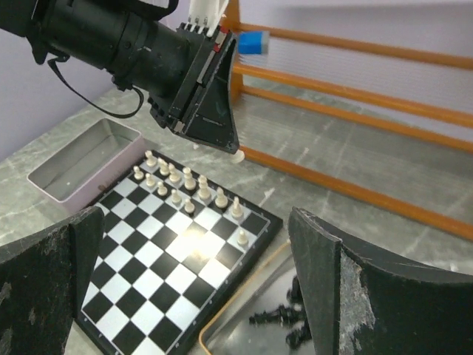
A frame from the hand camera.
How long does the metal tray seen at (83, 168) measure from end to end? Answer in meters.
roughly 0.199 m
Distance, the small cream plastic pawn seen at (140, 175) to the metal tray seen at (83, 168)? Answer in meters.
roughly 0.136 m
The small cream plastic pawn seen at (140, 175) or the board: which one is nearer the camera?
the board
